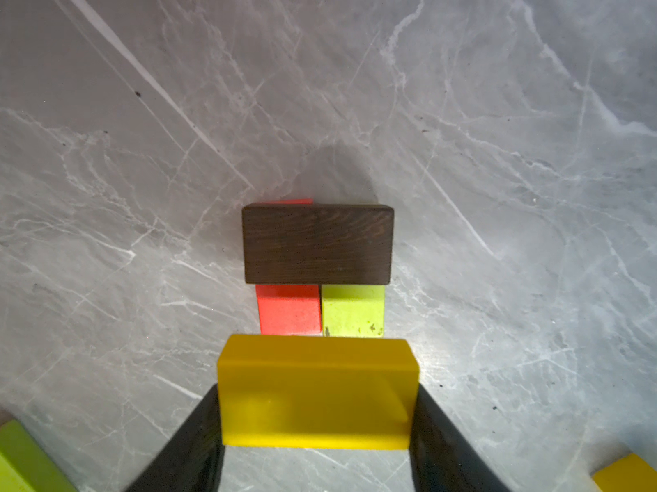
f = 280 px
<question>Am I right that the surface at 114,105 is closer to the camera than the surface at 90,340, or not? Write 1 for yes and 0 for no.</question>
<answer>1</answer>
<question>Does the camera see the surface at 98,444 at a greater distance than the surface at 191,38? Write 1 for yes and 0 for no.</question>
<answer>1</answer>
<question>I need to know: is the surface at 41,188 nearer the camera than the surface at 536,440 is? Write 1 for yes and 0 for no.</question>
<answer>1</answer>
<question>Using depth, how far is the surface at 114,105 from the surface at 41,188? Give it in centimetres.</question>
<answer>about 5.4 cm</answer>
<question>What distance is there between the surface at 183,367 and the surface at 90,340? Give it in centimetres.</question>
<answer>about 5.1 cm</answer>
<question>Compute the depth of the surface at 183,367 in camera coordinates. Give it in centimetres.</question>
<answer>about 15.2 cm</answer>
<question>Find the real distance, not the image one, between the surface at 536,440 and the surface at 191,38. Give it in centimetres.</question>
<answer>about 27.5 cm</answer>
